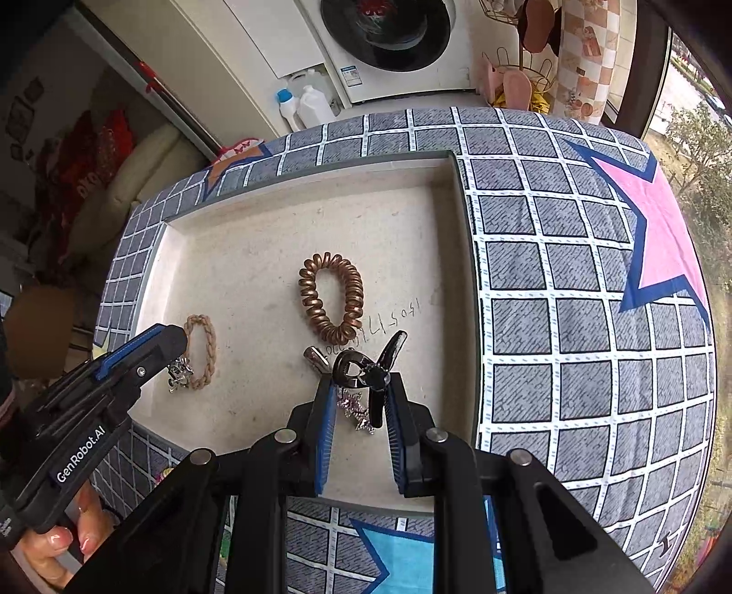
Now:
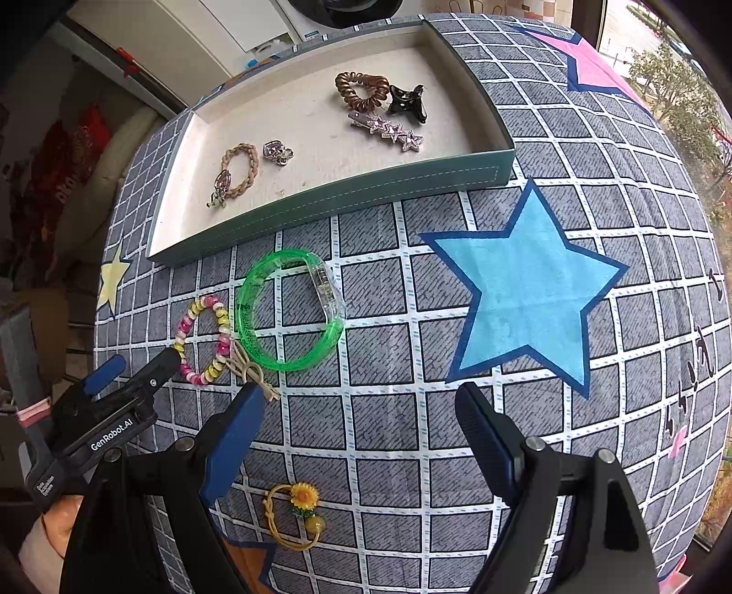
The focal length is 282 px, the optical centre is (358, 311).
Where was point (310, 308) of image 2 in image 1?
hidden
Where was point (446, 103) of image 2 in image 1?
[438, 349]
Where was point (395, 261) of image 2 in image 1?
[326, 530]
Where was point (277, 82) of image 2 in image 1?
[254, 210]
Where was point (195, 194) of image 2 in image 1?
hidden
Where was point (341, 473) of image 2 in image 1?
out of view
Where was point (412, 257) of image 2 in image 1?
[340, 533]
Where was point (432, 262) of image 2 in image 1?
[356, 542]
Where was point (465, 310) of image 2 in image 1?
[374, 578]
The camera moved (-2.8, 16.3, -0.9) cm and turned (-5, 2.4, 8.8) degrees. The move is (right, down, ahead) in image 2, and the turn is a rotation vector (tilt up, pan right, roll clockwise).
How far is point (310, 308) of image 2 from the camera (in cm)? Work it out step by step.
In image 1: hidden, so can't triangulate
Depth by eye ~ 17.6 cm
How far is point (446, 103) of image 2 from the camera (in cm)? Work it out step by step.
In image 1: (438, 349)
Lens distortion: too large to triangulate
Depth by eye ~ 16.7 cm
